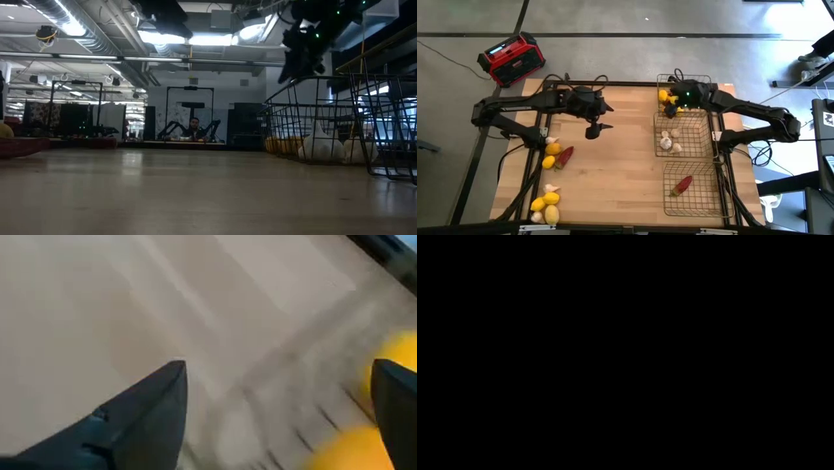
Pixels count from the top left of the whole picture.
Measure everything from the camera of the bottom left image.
[INFO] tool tip to the lemons at x=355, y=468: 16.0 centimeters
